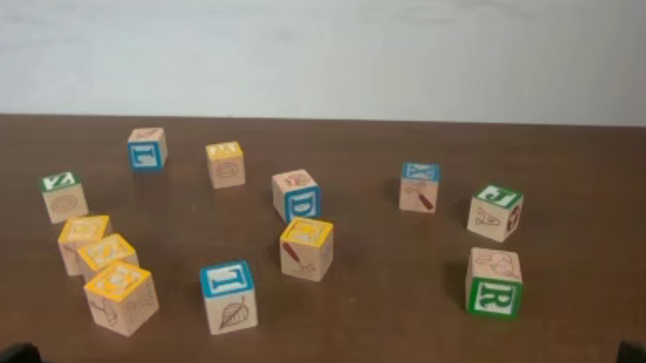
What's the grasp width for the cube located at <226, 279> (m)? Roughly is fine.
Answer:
0.03m
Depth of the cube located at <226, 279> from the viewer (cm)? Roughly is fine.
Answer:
33cm
